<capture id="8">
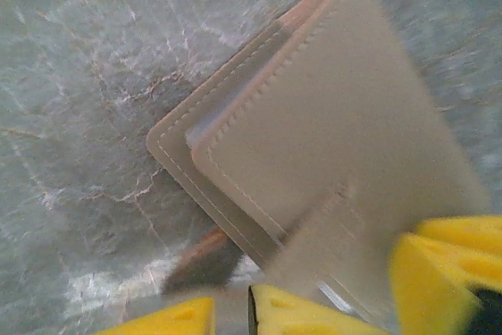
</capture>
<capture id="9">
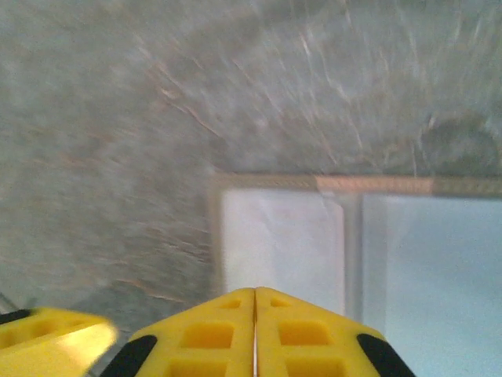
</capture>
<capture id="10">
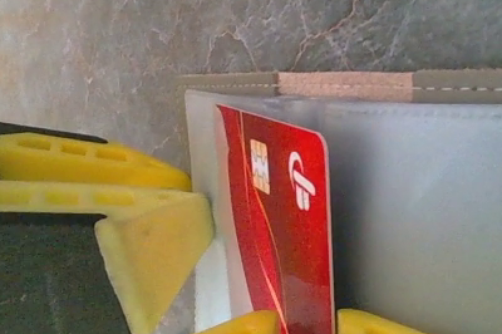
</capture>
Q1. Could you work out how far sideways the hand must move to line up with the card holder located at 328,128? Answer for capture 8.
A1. Approximately 1.1 inches to the right.

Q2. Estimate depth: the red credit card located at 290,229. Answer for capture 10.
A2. 3.8 inches or so.

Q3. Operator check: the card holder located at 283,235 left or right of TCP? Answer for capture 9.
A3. My answer: right.

